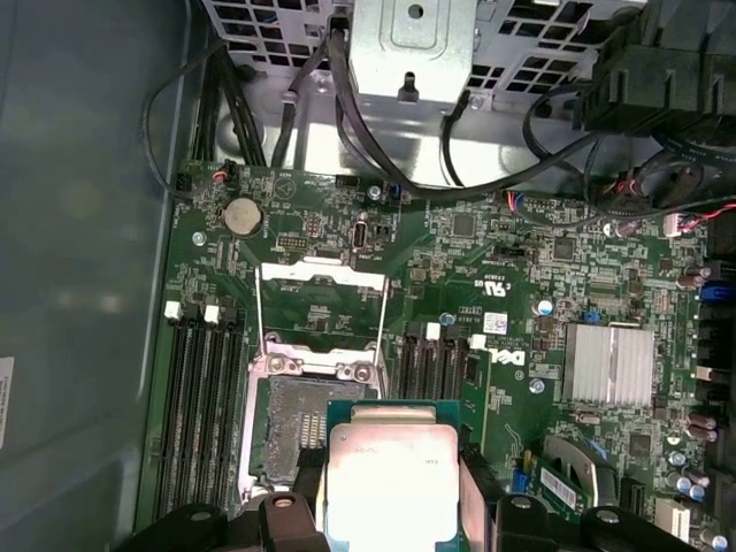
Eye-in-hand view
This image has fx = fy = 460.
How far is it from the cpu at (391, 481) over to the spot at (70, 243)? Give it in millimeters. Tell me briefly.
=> Roughly 141mm in a straight line.
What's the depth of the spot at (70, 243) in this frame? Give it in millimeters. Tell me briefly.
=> 165mm.
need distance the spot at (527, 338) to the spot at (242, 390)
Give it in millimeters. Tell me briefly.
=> roughly 160mm
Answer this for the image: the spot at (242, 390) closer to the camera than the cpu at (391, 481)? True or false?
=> False.
